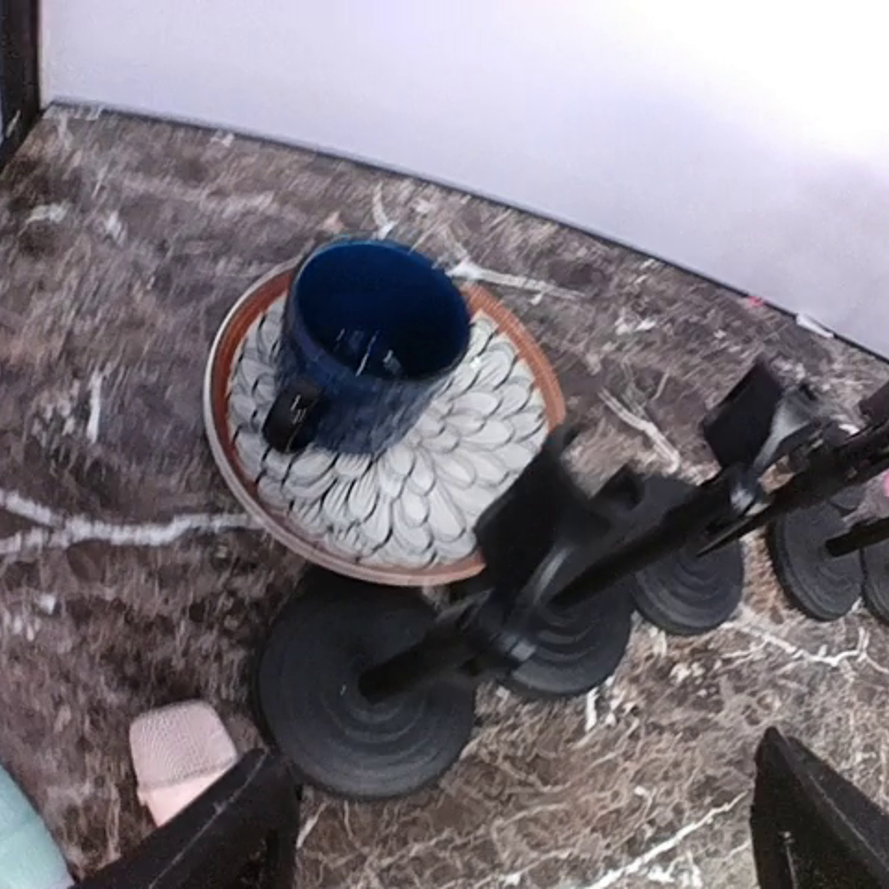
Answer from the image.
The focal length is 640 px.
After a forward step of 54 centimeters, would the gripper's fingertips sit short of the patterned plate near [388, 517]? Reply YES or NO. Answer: NO
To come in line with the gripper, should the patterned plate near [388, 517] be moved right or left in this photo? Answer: right
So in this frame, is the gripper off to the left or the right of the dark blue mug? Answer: right
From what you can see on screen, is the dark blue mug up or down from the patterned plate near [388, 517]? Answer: up
